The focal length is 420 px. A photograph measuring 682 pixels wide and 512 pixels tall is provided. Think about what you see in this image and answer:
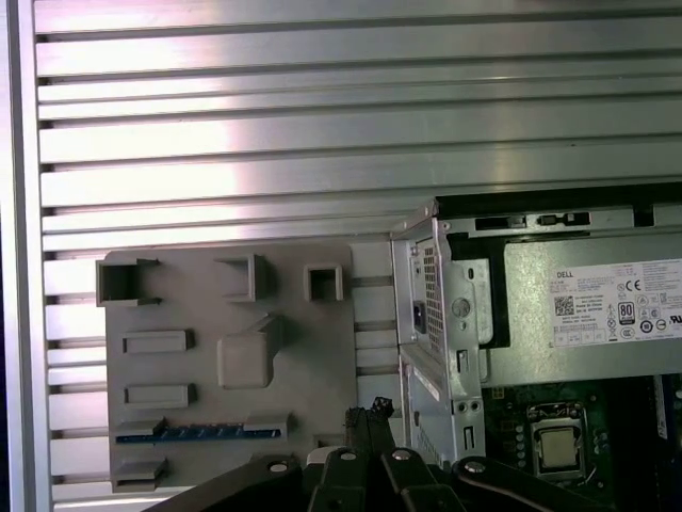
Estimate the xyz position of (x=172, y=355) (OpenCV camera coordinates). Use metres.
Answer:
(-0.147, 0.082, 0.369)

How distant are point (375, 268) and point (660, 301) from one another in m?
0.211

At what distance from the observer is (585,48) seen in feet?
1.291

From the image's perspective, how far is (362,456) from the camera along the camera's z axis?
118 millimetres

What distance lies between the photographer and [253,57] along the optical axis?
0.386 meters

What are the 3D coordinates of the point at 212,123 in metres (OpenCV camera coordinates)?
(-0.116, -0.126, 0.384)

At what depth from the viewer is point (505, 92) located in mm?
390

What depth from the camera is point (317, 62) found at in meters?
0.387

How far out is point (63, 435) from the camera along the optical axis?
374 mm

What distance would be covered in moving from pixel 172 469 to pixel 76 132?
315 millimetres

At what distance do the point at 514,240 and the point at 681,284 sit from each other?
9.7cm

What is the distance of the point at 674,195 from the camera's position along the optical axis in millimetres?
217

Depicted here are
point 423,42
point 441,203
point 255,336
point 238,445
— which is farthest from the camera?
point 423,42

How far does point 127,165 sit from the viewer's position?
383 mm

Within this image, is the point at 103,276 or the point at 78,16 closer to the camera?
the point at 103,276

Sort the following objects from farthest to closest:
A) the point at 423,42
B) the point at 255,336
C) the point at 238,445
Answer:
the point at 423,42 → the point at 238,445 → the point at 255,336

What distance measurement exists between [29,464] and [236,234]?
0.276 metres

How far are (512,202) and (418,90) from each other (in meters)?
0.216

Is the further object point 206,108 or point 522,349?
point 206,108

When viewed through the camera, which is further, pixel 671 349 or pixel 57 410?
pixel 57 410

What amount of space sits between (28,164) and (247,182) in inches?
7.92

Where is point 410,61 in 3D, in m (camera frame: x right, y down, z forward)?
(0.066, -0.186, 0.389)

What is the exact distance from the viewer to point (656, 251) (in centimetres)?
22.6
